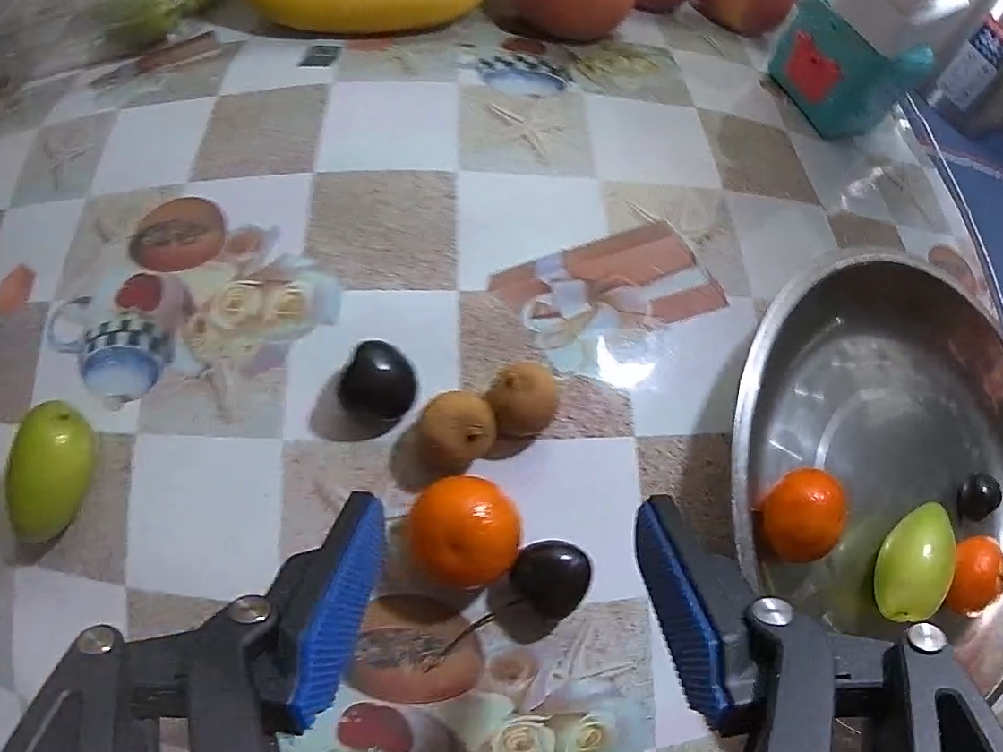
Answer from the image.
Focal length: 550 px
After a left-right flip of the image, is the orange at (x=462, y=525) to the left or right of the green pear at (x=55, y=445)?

Left.

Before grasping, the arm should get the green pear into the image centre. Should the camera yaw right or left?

Left.

